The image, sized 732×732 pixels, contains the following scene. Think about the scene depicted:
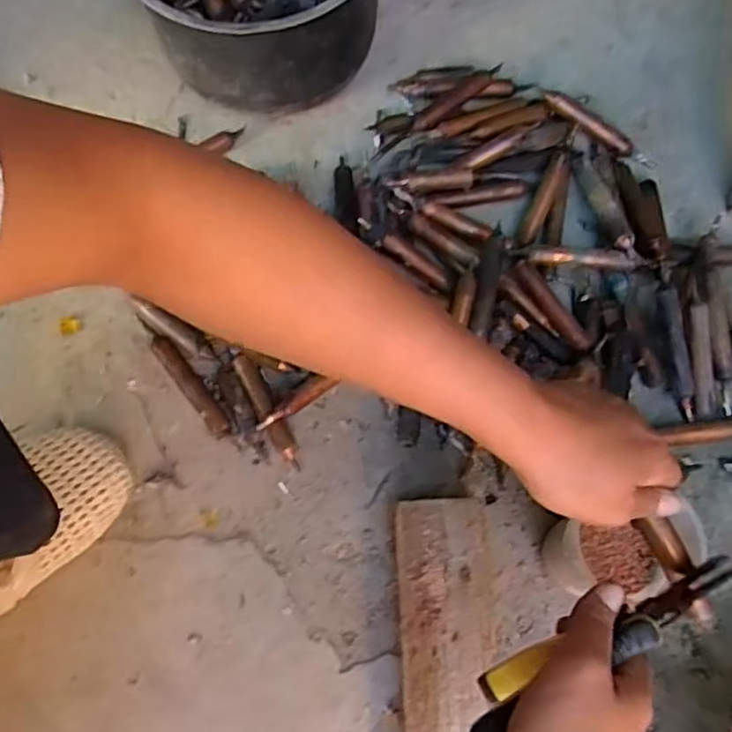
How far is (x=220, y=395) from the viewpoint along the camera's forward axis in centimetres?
61.2

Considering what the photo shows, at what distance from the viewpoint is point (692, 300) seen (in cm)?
62.4

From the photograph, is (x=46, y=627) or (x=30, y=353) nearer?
(x=46, y=627)

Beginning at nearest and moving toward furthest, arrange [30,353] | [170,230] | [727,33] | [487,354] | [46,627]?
[170,230] → [487,354] → [46,627] → [30,353] → [727,33]

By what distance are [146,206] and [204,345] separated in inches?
13.99

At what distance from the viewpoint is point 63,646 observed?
53.8 centimetres

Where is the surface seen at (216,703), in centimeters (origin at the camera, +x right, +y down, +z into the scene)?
(-11.6, 26.1, 53.4)

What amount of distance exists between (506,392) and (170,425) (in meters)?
0.359

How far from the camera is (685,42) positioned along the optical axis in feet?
2.356

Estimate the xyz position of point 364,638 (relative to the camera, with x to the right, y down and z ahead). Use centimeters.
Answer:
(-0.1, 22.0, 55.7)

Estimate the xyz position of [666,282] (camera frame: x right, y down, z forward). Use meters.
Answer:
(0.263, -0.073, 0.604)

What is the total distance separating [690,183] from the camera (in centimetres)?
68.3

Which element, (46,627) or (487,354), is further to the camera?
(46,627)

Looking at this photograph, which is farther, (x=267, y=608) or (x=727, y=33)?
(x=727, y=33)

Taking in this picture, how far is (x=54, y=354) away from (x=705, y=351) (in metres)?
0.580

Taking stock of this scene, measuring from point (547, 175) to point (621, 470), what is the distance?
394mm

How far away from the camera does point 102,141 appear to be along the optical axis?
269mm

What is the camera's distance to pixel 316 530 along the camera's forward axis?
0.581m

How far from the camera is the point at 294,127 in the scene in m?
0.689

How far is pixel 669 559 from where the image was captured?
409mm

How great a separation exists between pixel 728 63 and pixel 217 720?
2.504ft

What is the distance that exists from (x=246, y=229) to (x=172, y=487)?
0.365m

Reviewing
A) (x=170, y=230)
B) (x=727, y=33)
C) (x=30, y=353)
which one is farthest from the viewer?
(x=727, y=33)
